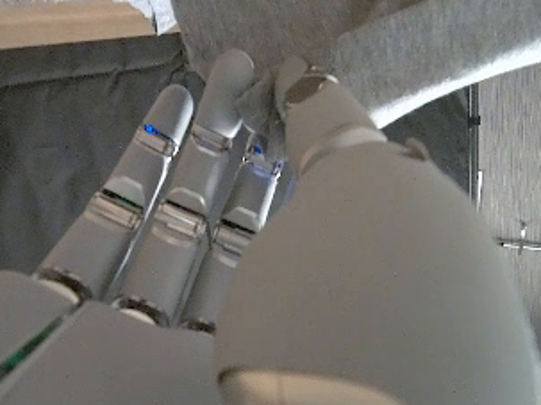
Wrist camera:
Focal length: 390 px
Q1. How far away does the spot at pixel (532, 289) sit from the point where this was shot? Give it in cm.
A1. That's 191.7cm.

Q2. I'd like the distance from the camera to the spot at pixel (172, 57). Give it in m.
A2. Close to 0.715m.

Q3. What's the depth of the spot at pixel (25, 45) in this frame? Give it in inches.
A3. That's 23.5in.

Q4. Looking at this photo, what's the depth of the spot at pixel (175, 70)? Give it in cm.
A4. It's roughly 72.0cm from the lens.

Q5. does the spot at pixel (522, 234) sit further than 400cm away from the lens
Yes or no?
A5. no

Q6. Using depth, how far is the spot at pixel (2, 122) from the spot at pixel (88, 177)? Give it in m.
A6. 0.147m or so.

